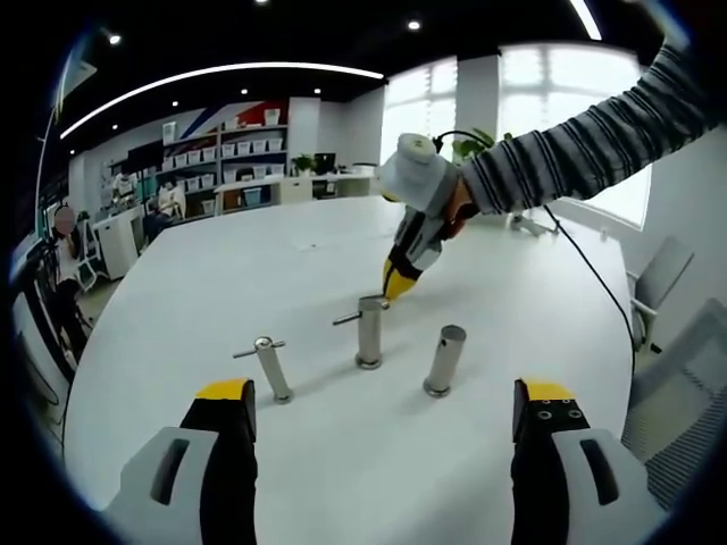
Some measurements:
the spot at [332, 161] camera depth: 132.1 inches
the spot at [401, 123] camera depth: 134.6 inches
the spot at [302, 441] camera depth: 5.6 inches
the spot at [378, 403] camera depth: 7.1 inches
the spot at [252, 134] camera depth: 144.4 inches
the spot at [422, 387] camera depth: 7.8 inches
